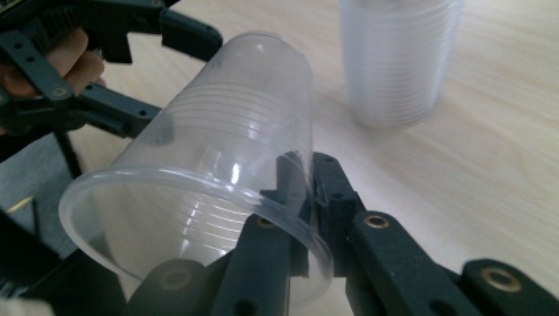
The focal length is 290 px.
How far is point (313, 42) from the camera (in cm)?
30.3
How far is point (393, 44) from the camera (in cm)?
16.2
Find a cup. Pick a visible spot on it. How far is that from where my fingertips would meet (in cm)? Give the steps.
Where the fingertips would meet: pixel (301, 174), depth ≈ 11.2 cm
Cup: pixel (398, 33), depth ≈ 15.6 cm
Ahead = object depth − fingertip depth = 15.6 − 11.2 = 4.4 cm
Right of the fingertips ≈ 5.7 cm
Down from the fingertips ≈ -7.5 cm
Straight-line distance = √(ahead² + right² + down²) = √(4.4² + 5.7² + (-7.5)²) = 10.4 cm
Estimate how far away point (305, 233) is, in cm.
7.4
